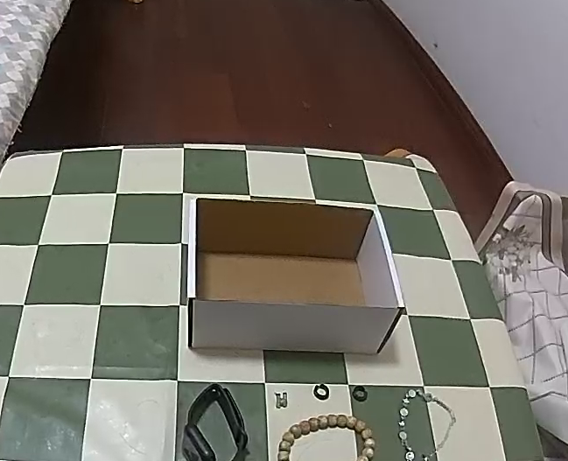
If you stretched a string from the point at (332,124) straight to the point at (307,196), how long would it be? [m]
about 1.02 metres
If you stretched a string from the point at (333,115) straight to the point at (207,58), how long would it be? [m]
about 0.50 metres
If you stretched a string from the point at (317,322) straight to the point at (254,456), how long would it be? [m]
about 0.13 metres
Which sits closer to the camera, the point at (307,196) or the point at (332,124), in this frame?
the point at (307,196)
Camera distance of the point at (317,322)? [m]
about 0.46 metres
